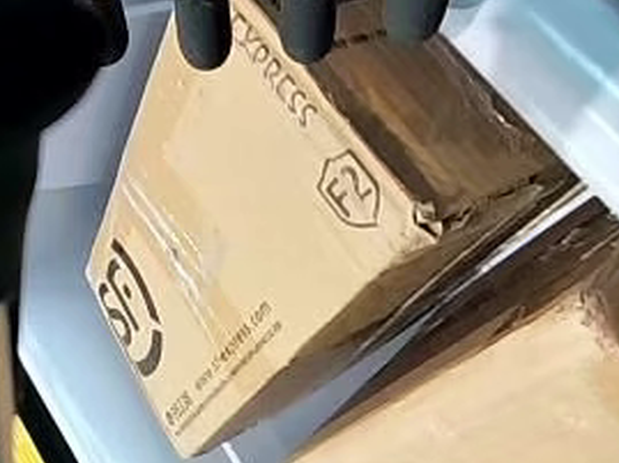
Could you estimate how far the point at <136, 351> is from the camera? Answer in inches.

It's about 16.1 in away.

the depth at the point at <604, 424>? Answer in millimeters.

Maybe 256 mm.

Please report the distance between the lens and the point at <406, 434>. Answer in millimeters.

330 mm, roughly.

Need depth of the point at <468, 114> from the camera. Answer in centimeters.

It's roughly 26.2 cm from the lens.

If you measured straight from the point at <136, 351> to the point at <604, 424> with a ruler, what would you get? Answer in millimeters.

The distance is about 245 mm.

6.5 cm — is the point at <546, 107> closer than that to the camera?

No

